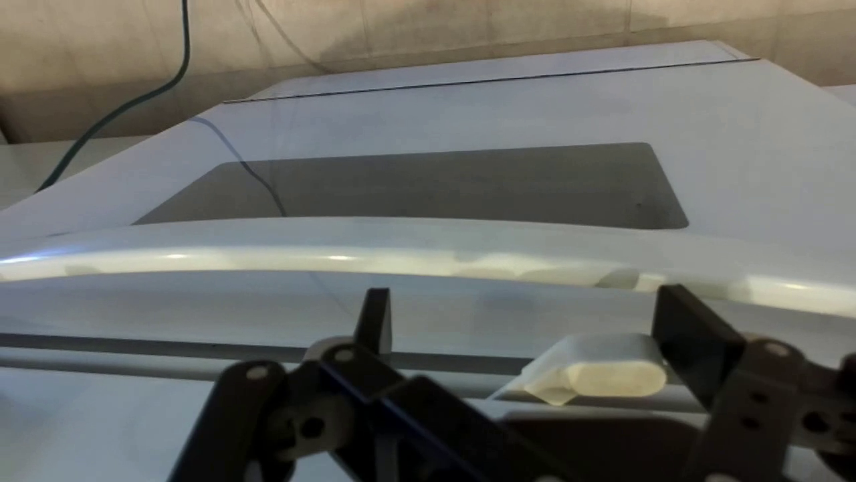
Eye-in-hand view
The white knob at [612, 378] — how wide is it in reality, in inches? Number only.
0.8

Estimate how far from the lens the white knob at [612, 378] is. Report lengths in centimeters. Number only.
15.6

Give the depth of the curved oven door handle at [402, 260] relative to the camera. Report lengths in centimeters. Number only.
20.4

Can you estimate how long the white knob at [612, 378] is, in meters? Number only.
0.050

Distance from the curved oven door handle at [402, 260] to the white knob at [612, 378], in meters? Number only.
0.092

